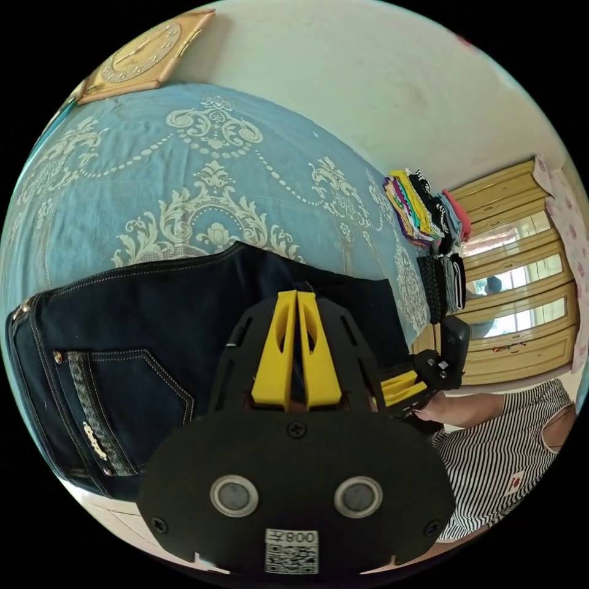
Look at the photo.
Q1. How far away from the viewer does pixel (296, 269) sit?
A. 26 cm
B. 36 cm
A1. B

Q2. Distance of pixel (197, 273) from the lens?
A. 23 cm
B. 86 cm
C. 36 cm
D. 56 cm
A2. A

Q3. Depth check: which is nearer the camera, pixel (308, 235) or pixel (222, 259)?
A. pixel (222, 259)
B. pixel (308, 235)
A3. A

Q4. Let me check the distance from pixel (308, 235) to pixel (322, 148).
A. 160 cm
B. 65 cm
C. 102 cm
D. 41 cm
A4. B

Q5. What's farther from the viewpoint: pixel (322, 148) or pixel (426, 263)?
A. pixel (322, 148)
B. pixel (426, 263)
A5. B

